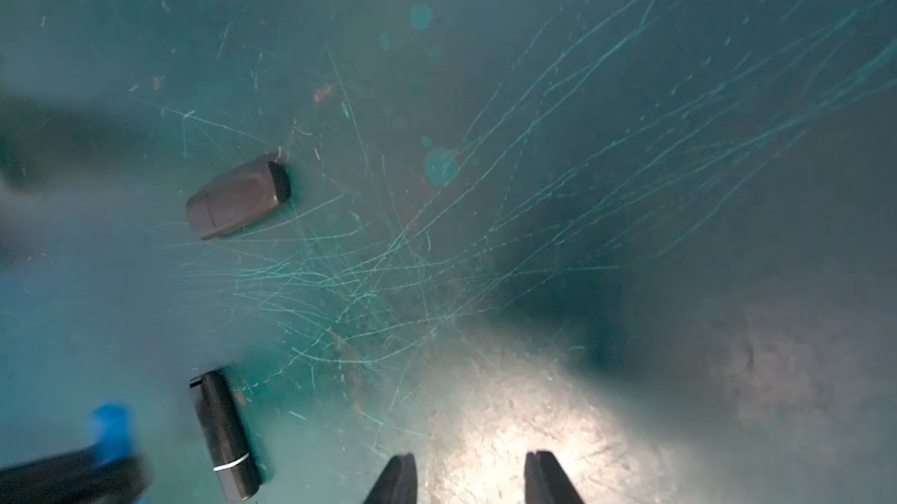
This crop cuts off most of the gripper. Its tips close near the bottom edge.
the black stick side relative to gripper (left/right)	Left.
